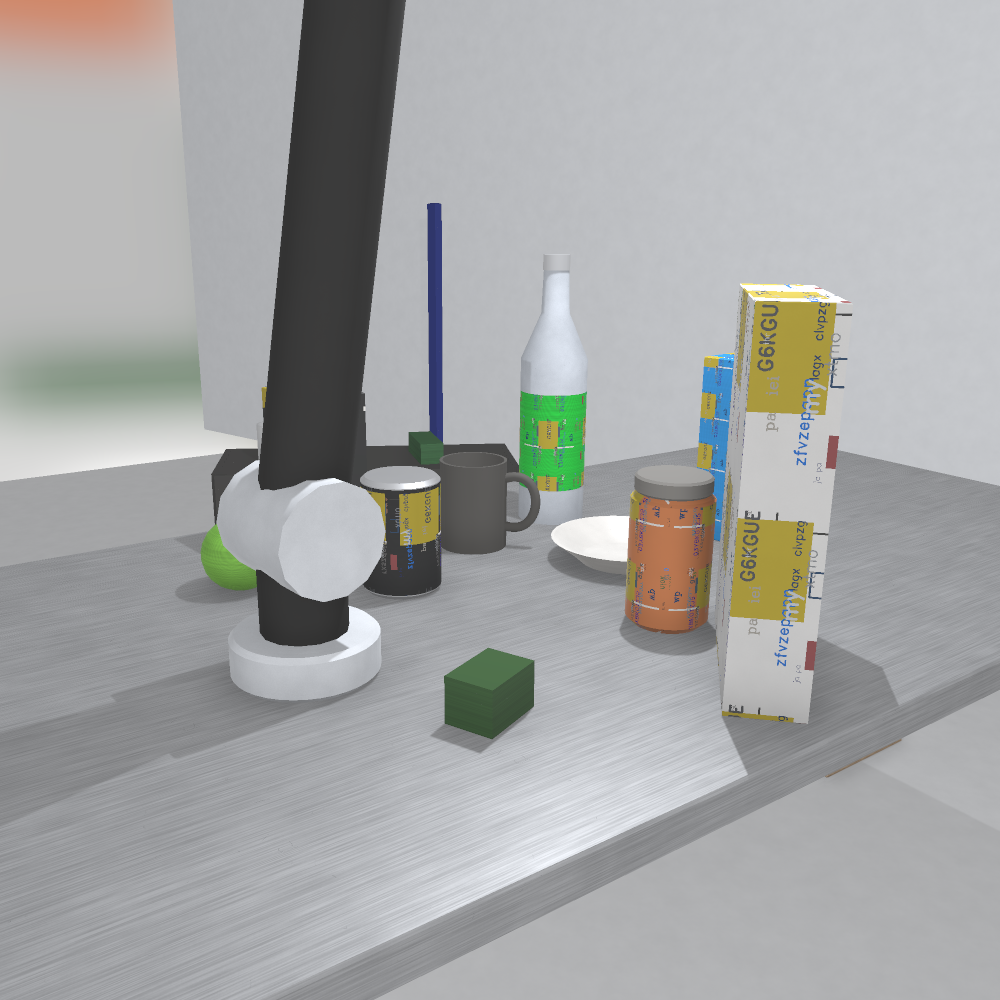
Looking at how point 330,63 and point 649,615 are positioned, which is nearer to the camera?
point 330,63

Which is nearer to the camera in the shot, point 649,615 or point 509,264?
point 649,615

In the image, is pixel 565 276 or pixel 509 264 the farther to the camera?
pixel 509 264

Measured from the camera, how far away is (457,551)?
3.341 ft

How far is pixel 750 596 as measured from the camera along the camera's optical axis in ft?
2.162

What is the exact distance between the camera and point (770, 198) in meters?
3.704

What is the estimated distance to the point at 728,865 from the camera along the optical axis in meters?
2.022

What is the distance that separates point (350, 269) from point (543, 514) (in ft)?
1.670

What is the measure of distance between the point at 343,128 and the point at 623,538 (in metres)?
0.553

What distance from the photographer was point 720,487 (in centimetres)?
105.2

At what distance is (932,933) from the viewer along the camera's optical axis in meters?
1.834

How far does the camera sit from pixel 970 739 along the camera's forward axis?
8.302 ft

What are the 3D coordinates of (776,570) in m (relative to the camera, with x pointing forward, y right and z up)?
(0.651, 0.185, -0.047)

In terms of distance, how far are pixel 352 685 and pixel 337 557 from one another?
9.7 cm

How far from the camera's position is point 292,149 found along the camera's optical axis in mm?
659

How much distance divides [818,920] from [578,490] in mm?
1220

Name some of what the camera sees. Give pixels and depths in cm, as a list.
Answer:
- bottle [553,404]: 108.0 cm
- block [489,692]: 64.4 cm

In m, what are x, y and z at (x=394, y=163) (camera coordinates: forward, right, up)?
(4.779, -0.519, 1.654)
